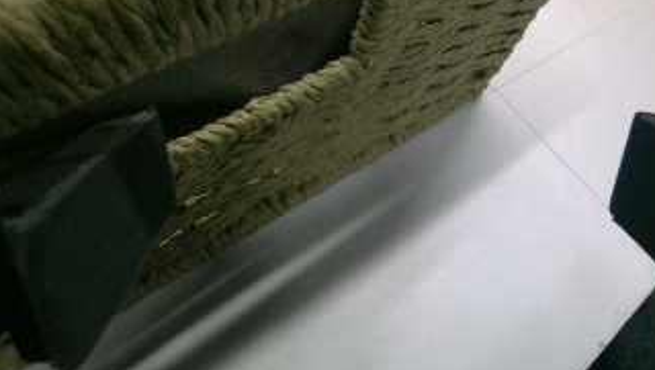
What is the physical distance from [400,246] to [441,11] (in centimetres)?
8.5

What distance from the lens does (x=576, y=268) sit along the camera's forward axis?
0.169 m

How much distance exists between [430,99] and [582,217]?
3.30 inches

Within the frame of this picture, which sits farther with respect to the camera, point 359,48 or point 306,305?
point 306,305

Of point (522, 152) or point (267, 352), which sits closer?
point (267, 352)

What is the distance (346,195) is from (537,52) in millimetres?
137

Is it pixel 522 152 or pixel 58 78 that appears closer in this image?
pixel 58 78

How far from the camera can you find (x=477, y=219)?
0.174m

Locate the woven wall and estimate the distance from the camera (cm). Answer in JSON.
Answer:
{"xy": [443, 35], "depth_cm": 13.2}

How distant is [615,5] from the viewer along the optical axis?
0.826 ft

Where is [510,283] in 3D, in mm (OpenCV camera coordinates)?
(69, 37, 163)

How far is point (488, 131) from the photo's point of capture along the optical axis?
0.195 metres

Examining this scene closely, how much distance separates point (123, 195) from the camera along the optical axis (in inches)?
2.73

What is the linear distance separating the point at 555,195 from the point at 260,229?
124 mm

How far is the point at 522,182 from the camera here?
185mm

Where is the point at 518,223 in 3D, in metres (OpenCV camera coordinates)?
(0.078, 0.016, 0.175)

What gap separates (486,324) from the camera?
0.155 meters

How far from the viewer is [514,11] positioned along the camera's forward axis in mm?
147
